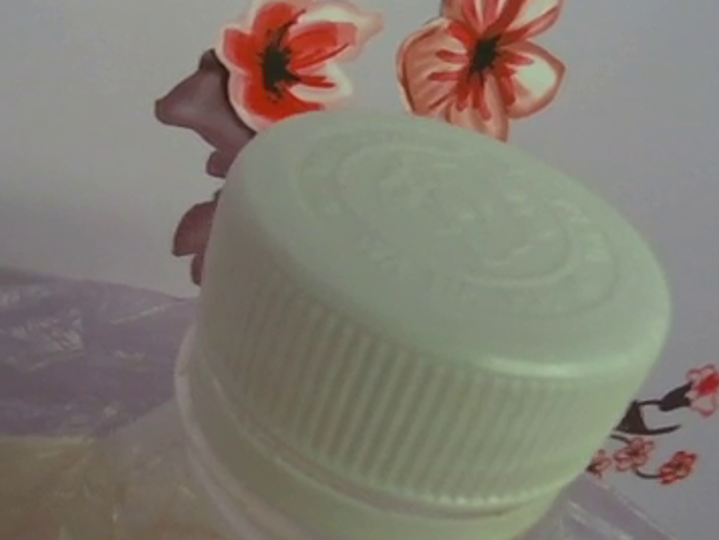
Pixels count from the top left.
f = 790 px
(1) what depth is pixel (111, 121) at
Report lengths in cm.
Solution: 21.6 centimeters
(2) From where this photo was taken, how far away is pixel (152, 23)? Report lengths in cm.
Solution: 20.9 centimeters
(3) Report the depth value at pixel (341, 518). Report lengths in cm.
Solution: 7.7 centimeters
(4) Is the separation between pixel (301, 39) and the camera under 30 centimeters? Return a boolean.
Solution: true
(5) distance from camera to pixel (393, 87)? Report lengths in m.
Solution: 0.244 meters
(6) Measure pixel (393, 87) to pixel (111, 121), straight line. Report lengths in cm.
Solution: 8.5 centimeters
